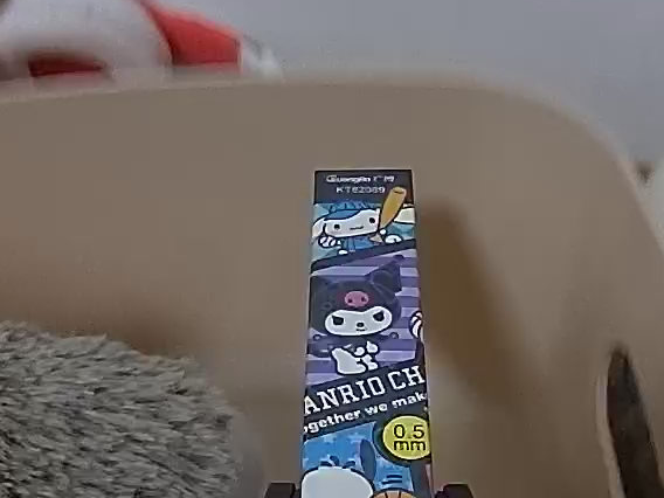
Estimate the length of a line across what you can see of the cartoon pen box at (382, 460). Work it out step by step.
True size ≈ 2.1 cm
Edge pixels: (300, 462), (431, 459)
Size in pixels = sqrt((431 - 300)^2 + (462 - 459)^2) = 131 px
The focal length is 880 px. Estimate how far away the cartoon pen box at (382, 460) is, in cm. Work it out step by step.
Depth = focal length * true size / size in pixels = 880 * 2.1 / 131 = 14.1 cm
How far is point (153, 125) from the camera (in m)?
0.228
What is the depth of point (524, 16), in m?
0.343
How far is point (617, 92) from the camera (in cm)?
35.8
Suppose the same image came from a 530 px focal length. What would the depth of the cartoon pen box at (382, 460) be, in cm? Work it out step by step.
Depth = focal length * true size / size in pixels = 530 * 2.1 / 131 = 8.5 cm
